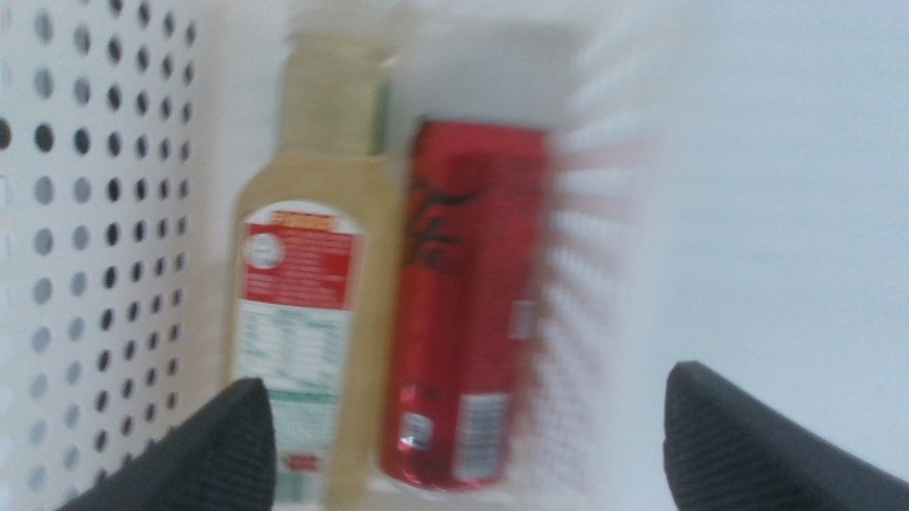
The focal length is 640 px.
Suppose the yellow tea bottle at (x=306, y=270) is dragged straight away from the slim red can at (x=469, y=300). Which way does it move in the camera's view, left or right?
left
If the slim red can at (x=469, y=300) were nudged slightly to the right from the camera's view, would the slim red can at (x=469, y=300) and the yellow tea bottle at (x=306, y=270) end up closer together or further apart?
further apart
